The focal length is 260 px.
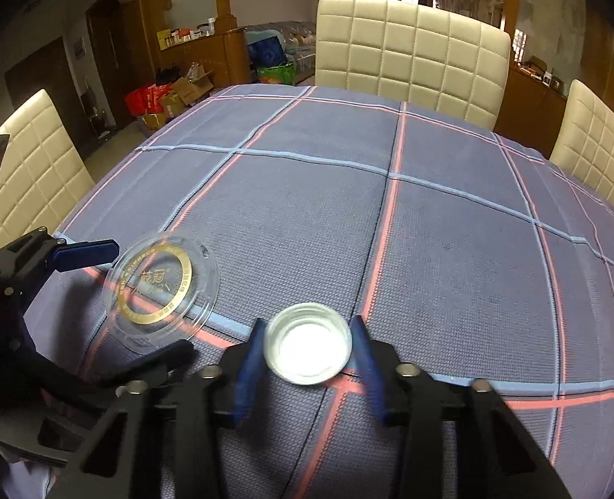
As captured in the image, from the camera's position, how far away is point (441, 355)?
11.2 centimetres

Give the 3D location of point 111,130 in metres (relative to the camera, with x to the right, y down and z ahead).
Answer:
(-2.663, -1.666, 2.418)

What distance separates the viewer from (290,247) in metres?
0.158

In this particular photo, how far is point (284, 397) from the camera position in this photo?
0.104m

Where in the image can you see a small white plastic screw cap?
(307, 342)

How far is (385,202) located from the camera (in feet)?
0.595

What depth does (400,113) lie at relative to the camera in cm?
29.3

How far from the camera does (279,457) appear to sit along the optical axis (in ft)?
0.281

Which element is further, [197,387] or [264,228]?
[264,228]

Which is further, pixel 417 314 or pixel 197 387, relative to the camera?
pixel 417 314

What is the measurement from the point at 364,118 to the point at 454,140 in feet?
0.379

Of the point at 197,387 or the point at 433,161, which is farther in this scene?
the point at 433,161

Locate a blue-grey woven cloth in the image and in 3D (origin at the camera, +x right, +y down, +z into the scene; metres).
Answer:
(454, 234), at (0.106, -0.012, 0.162)

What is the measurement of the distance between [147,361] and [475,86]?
23.08 inches

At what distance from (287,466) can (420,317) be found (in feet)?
0.338

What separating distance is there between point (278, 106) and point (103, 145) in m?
3.313

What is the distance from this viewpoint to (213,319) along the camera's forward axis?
0.129m

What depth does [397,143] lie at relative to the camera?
0.781 ft

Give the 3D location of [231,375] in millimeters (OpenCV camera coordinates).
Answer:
(-26, 44, 78)
